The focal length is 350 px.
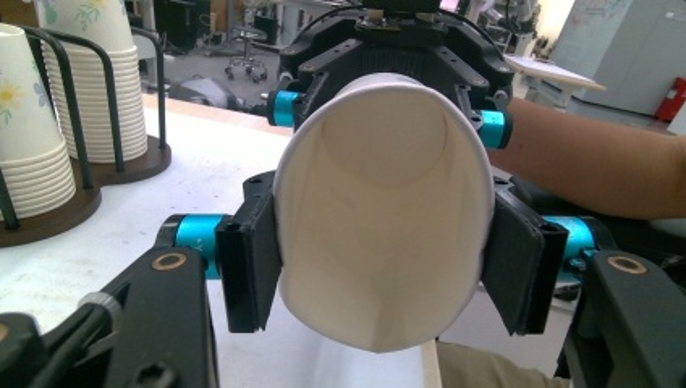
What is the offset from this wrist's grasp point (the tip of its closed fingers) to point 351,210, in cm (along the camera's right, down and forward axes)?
(-0.7, -0.2, 0.2)

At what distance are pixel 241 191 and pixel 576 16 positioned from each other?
4763mm

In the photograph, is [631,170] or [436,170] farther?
[631,170]

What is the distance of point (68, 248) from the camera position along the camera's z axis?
25.6 centimetres

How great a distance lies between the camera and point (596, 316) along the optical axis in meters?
0.061

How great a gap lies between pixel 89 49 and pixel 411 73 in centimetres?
27.3

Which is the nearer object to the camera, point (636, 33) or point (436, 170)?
point (436, 170)

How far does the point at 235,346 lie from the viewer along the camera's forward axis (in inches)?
8.34

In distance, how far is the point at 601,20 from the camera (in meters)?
3.536

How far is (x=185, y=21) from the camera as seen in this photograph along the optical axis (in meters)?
3.469

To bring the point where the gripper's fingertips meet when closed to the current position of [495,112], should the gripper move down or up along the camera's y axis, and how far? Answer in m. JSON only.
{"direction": "up", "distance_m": 0.041}

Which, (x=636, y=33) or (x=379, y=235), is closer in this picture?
(x=379, y=235)

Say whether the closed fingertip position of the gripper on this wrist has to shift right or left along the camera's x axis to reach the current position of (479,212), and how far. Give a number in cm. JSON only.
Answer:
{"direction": "right", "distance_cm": 2.5}

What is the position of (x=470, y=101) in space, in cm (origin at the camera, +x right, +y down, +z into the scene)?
(5.6, -4.1, 15.5)

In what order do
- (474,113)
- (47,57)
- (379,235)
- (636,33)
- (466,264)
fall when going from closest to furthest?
1. (466,264)
2. (379,235)
3. (474,113)
4. (47,57)
5. (636,33)

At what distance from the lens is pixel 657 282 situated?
59 millimetres

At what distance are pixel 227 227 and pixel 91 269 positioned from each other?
0.230 meters

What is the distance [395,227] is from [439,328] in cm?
3.4

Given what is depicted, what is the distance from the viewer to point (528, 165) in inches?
12.30

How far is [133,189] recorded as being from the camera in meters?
0.334

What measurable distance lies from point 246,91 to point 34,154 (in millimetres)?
2946

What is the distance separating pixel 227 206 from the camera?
1.114 feet

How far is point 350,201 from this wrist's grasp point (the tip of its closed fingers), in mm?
9

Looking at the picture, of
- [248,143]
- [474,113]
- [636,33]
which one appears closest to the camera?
[474,113]

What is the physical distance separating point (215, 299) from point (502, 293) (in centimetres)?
20.4

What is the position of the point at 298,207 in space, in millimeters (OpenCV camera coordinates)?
(-13, 4, 99)

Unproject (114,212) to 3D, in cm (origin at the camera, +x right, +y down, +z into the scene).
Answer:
(-19.7, 1.6, 30.0)
